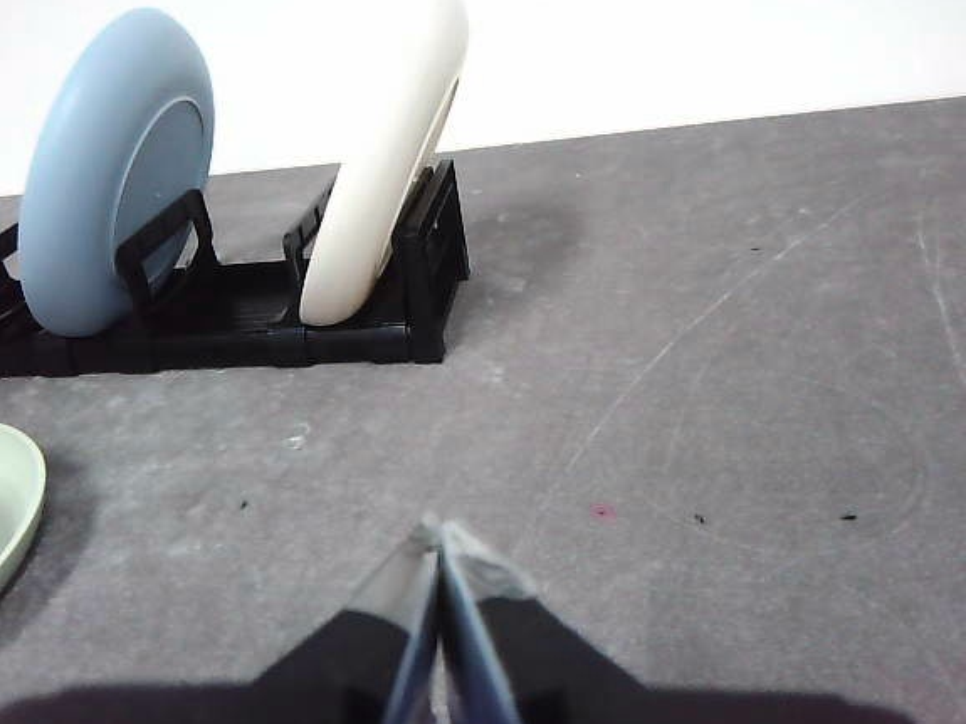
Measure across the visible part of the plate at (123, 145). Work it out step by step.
Actual size ≈ 17.3 cm
Edges: (30, 309), (191, 37)
Size in the image = sqrt((191 - 30)^2 + (309 - 37)^2) = 316 px
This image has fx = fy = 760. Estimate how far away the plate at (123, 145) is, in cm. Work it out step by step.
Depth = focal length * actual size / size in the image = 760 * 17.3 / 316 = 41.6 cm
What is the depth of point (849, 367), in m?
0.36
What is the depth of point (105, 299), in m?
0.44
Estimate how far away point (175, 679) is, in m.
0.27
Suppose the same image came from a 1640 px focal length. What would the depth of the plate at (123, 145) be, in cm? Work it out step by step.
Depth = focal length * actual size / size in the image = 1640 * 17.3 / 316 = 89.8 cm
